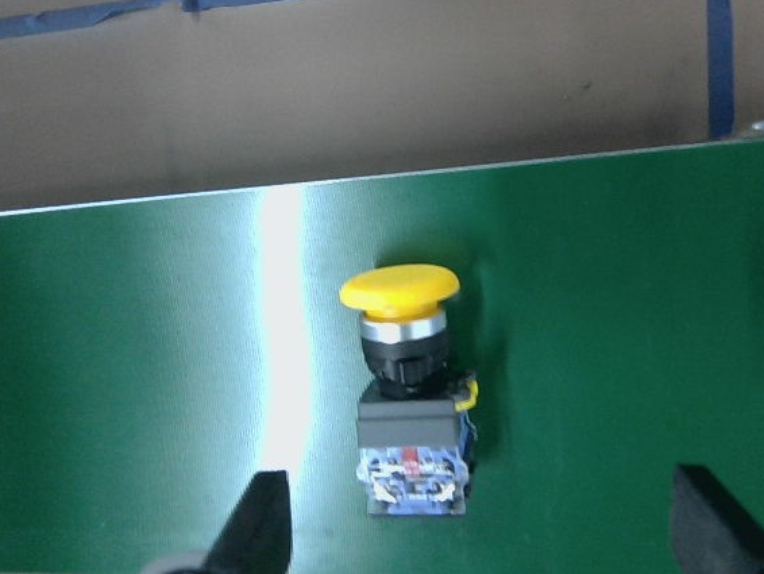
What's the forward offset of the yellow-capped button from the fingertips along the tool axis?
1.9 inches
With depth held fixed, what translation aligns the gripper with the yellow-capped button?
Left 0.8 inches; up 1.6 inches
